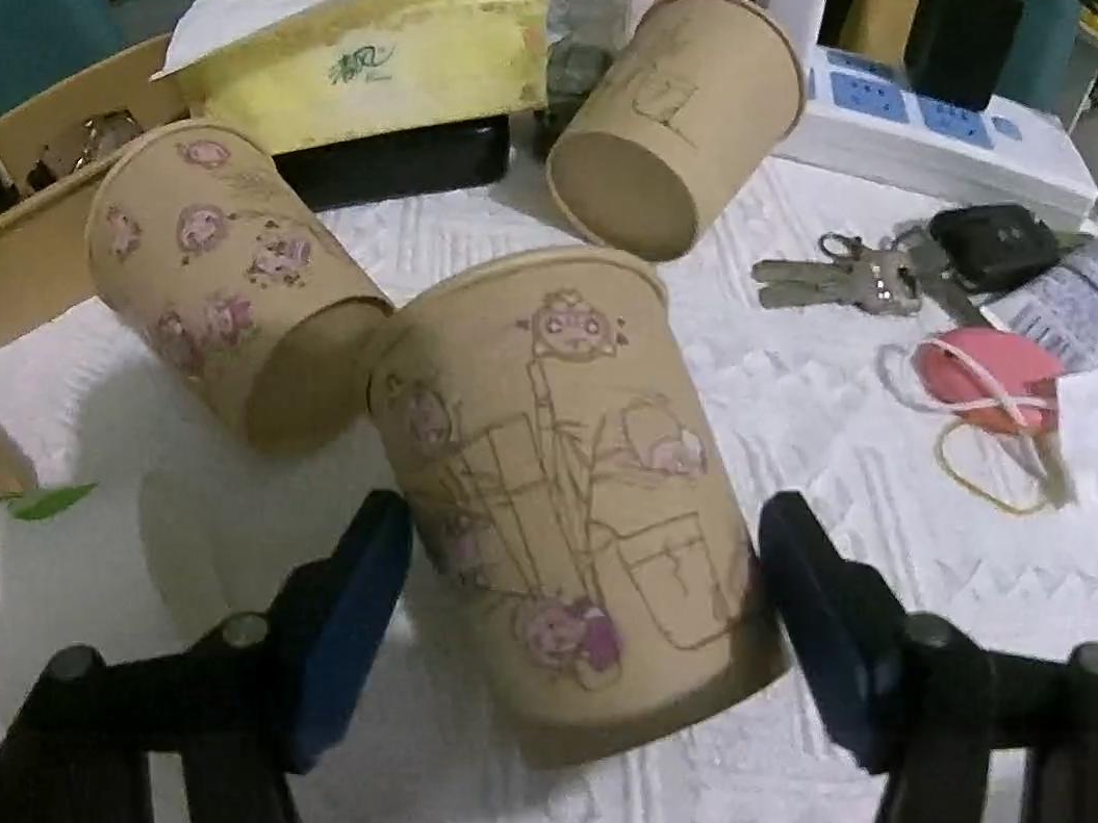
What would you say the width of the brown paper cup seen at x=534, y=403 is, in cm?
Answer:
5.3 cm.
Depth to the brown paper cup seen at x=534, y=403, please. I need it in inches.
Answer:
3.9 in.
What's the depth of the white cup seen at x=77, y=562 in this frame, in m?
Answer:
0.141 m.
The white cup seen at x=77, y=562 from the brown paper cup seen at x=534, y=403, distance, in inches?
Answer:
6.5 in.
